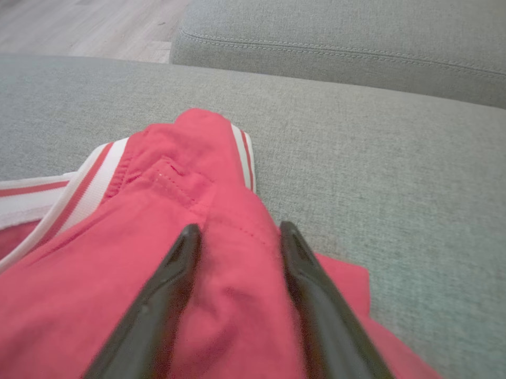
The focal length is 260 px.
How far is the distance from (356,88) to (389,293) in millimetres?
170

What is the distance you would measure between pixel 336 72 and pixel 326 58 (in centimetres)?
2.1

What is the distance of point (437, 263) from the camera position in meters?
0.125

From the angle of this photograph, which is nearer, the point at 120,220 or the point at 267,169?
the point at 120,220

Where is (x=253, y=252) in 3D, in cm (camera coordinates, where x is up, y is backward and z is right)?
(-2.4, -9.7, 0.0)

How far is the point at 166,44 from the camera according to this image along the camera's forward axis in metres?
1.041

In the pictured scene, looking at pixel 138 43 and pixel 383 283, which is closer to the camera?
pixel 383 283

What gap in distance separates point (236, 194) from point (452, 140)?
0.517 ft

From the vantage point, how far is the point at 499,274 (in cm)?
12.3

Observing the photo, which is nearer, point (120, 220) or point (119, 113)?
point (120, 220)

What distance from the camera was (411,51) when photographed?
1.095 feet

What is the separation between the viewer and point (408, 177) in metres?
0.159

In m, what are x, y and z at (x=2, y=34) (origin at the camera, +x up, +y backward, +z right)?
(0.745, -1.163, -1.188)

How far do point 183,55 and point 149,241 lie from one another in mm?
359

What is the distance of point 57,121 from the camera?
0.631 feet

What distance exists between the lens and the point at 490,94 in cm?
33.4

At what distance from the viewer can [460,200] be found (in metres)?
0.150

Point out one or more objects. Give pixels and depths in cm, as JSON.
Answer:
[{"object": "garment", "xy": [171, 158], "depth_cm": 14.2}]
